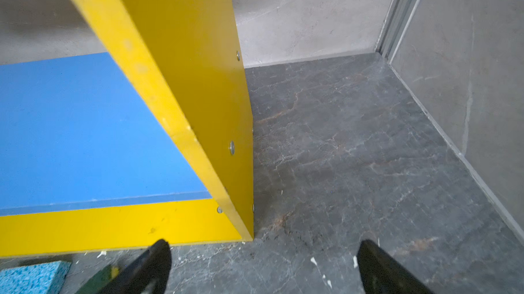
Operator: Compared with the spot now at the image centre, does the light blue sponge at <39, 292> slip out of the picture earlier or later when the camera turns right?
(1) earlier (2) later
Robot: 1
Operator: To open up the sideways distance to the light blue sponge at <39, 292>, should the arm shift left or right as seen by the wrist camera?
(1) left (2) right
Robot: 2
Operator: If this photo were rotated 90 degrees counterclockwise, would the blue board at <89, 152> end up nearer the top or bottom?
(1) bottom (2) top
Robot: 1
